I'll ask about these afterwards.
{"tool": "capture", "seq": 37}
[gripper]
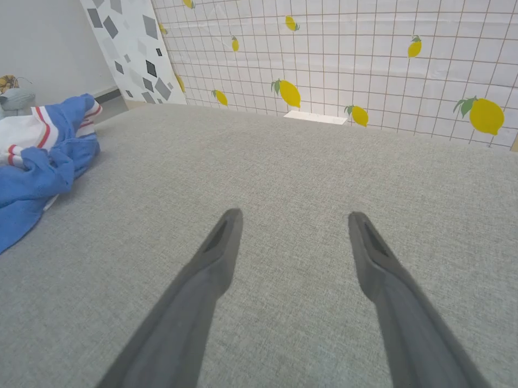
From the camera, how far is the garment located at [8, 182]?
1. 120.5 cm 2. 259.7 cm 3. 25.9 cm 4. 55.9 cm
3

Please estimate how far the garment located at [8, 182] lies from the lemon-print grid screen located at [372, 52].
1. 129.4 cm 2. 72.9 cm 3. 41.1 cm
2

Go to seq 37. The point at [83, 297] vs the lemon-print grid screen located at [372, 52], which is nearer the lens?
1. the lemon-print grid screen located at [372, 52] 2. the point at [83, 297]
2

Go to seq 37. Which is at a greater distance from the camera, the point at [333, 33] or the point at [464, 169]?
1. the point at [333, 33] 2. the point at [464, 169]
1

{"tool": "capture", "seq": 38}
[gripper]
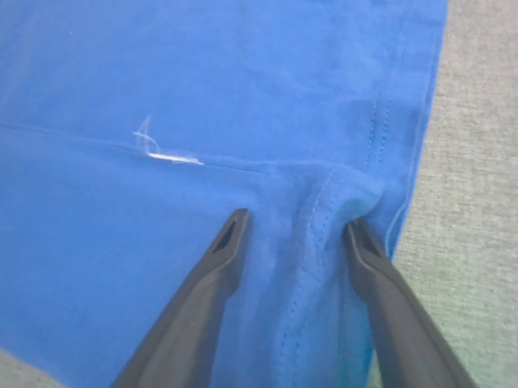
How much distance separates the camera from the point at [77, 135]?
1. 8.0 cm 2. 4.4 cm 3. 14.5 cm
3

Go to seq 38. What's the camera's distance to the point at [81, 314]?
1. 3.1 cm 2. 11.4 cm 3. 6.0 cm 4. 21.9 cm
2

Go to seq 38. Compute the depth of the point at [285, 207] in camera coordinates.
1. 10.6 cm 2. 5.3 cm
1

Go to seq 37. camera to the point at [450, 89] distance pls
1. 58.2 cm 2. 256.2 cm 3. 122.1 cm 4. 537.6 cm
1

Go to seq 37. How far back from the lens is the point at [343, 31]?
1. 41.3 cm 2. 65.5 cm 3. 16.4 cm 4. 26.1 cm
2

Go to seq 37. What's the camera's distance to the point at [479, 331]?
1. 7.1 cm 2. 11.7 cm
2

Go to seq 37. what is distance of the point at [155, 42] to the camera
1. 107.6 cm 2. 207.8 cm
1

